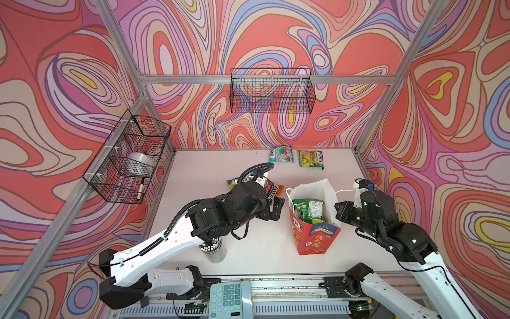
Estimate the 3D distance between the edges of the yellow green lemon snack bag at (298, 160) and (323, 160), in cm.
14.5
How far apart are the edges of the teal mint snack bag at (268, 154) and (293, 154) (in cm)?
15.4
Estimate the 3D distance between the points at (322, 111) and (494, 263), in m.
0.85
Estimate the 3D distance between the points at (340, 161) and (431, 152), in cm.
46.2
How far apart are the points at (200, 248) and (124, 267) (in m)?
0.31
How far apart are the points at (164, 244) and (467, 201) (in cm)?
88.9
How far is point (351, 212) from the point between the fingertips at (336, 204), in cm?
11.1
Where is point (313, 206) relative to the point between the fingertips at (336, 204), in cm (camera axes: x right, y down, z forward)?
-5.2, 2.9, 10.1
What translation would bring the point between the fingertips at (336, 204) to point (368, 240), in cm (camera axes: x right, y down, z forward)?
1.7, 6.5, -17.1
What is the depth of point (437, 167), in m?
0.72
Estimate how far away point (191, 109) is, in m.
1.06
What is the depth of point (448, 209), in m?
0.68
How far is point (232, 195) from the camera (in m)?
0.45
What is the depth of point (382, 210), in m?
0.47
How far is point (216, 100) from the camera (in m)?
1.03
